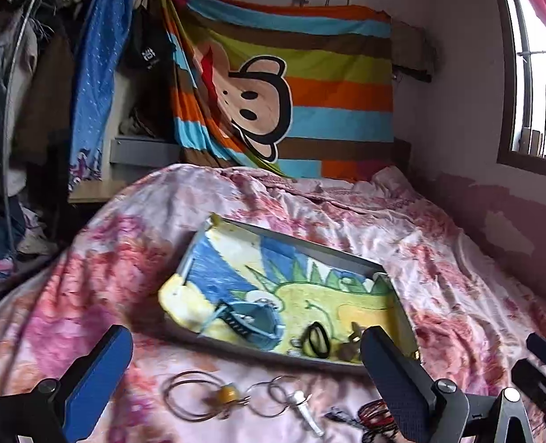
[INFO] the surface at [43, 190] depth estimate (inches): 34.4
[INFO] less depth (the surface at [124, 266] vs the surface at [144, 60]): surface at [124, 266]
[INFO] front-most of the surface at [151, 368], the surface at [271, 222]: surface at [151, 368]
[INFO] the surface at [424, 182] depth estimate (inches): 68.0
